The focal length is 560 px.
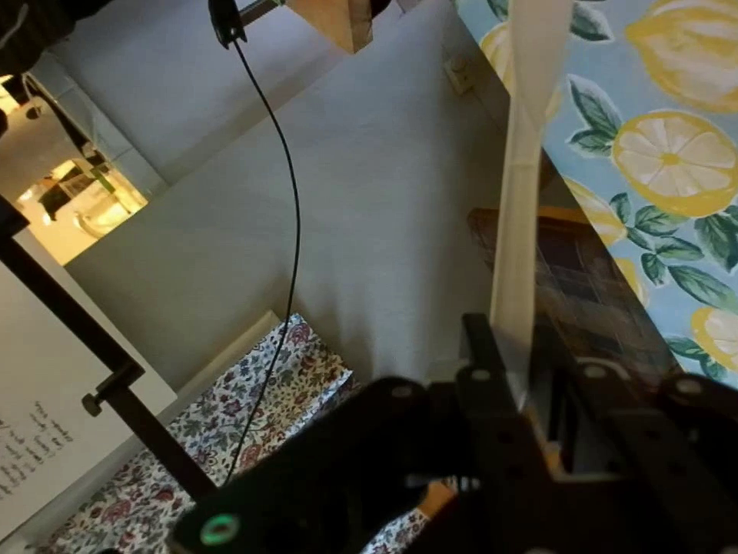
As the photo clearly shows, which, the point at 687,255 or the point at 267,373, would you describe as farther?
the point at 267,373

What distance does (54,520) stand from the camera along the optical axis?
114.7 centimetres

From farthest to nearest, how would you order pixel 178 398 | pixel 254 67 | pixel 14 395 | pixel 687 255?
pixel 254 67 > pixel 178 398 > pixel 14 395 > pixel 687 255

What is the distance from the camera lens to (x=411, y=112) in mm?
1435

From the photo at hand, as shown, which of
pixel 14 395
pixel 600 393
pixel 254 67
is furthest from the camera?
pixel 254 67

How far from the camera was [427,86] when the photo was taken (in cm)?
144.5

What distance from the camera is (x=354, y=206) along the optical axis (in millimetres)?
1396

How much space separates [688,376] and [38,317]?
1.192 meters

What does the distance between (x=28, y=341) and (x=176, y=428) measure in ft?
1.078

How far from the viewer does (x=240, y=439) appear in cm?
127.4

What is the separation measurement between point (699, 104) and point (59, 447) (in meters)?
1.227

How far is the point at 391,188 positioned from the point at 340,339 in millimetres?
401

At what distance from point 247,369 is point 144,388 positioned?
0.210 m

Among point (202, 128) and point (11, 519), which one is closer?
point (11, 519)

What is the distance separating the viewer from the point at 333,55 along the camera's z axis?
4.684 ft

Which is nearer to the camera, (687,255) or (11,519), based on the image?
(687,255)

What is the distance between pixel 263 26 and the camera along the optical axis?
136.6cm

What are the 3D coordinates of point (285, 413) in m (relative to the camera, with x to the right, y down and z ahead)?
(-0.189, 0.313, 1.308)

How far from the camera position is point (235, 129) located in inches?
53.33

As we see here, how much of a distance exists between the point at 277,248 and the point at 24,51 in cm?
59.2

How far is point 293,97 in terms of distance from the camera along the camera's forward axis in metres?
1.360

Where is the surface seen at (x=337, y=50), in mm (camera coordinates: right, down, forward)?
(-78, -569, 1430)

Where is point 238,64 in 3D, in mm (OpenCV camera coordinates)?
(-302, -497, 1347)
